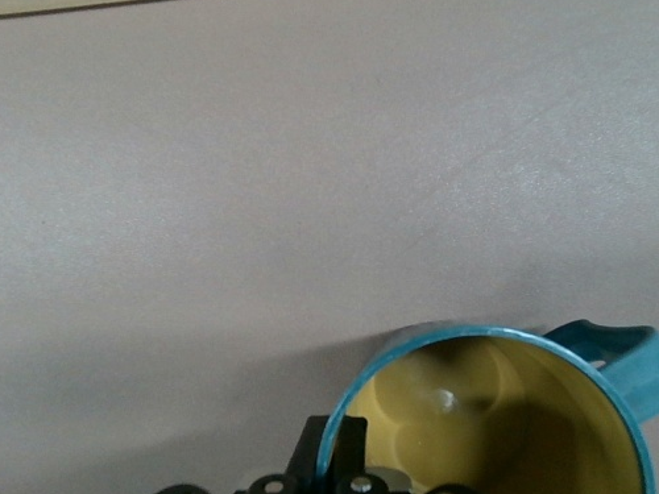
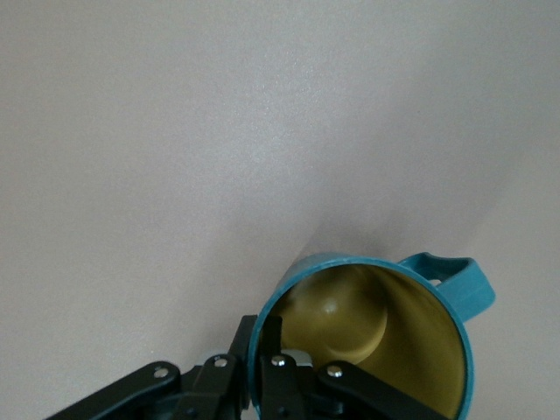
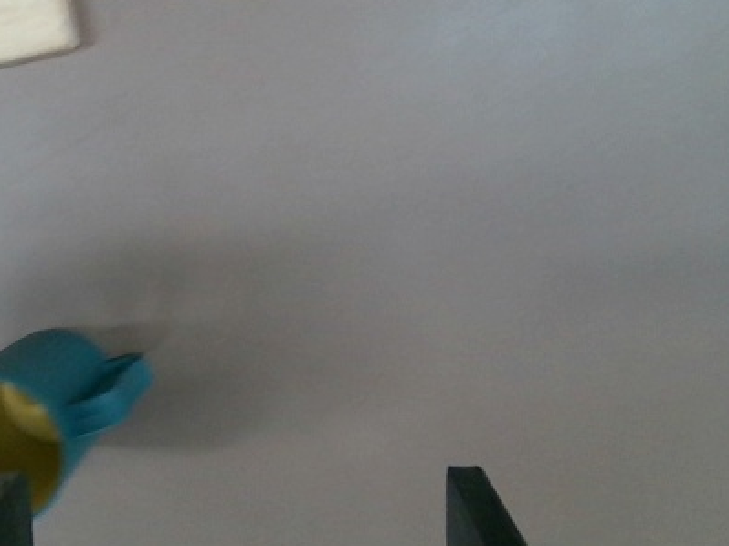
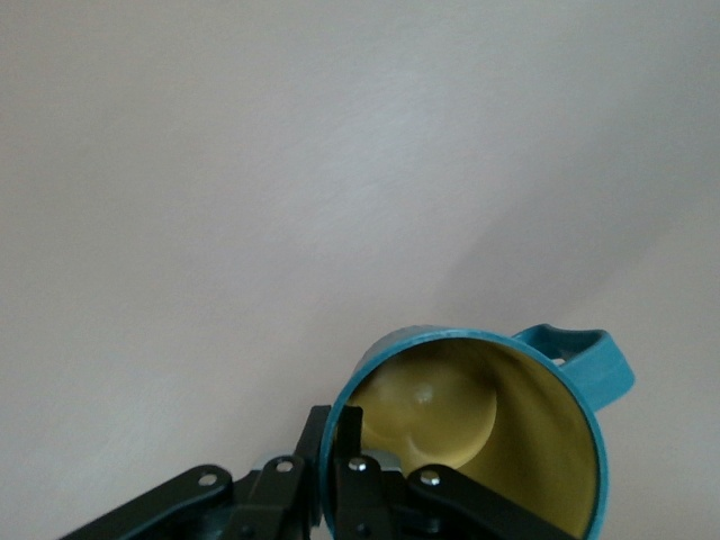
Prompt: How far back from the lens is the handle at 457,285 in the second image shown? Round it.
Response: 14 cm

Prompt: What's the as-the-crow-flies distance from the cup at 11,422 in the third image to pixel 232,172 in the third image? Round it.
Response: 20 cm

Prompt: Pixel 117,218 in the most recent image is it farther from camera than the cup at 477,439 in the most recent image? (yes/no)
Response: yes

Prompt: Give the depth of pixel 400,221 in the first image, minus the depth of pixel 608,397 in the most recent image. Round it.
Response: 7 cm

